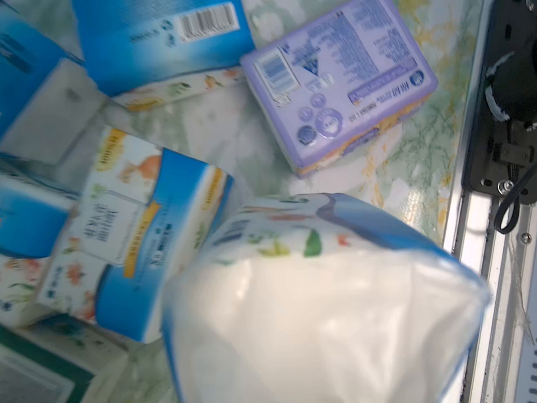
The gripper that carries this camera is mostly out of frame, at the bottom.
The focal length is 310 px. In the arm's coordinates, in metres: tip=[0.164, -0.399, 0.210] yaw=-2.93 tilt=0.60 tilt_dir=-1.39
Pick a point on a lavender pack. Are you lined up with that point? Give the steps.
Lavender pack: at (340, 82)
Going straight down, the gripper lands at: (299, 293)
Offset right in the image ≈ 0.031 m
Offset up in the image ≈ 0.156 m
Image right, in the arm's axes = (cos(yaw), sin(yaw)) = (cos(-2.93), sin(-2.93)) = (-0.978, -0.210)
Image up, in the arm's axes = (-sin(yaw), cos(yaw)) = (0.210, -0.978)
Move = offset right × image right + offset up × image up = 0.031 × (-0.978, -0.210) + 0.156 × (0.210, -0.978) = (0.002, -0.159) m
New position = tip + move = (0.164, -0.399) + (0.002, -0.159) = (0.166, -0.558) m
Distance to move = √(0.002² + (-0.159)²) = 0.159 m
Lined up (within 0.02 m)? 0.159 ≥ 0.02, so no
